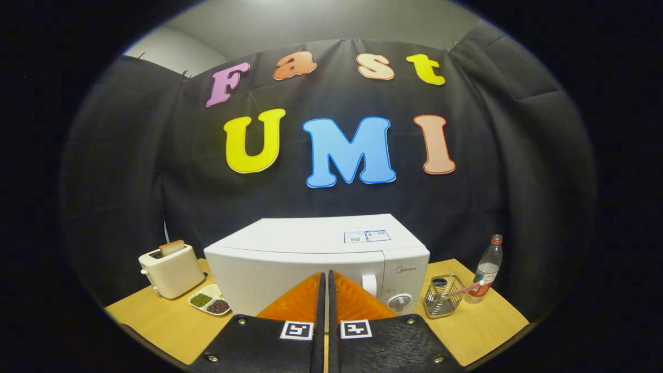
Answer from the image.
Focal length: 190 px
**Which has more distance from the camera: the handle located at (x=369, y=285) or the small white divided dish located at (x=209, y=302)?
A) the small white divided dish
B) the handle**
A)

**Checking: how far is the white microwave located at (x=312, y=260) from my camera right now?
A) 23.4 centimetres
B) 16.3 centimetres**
A)

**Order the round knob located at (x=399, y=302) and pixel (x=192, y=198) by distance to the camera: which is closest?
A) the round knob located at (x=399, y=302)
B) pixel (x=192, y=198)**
A)

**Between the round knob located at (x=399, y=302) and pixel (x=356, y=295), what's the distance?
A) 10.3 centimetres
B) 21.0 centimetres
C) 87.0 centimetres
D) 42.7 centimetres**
B)

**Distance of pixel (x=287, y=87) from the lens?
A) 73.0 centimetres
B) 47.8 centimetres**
A)

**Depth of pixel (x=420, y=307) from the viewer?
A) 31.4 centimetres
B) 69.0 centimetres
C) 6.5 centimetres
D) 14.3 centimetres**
A)

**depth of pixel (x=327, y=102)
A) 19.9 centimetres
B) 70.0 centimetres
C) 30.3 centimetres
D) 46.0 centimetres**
B)

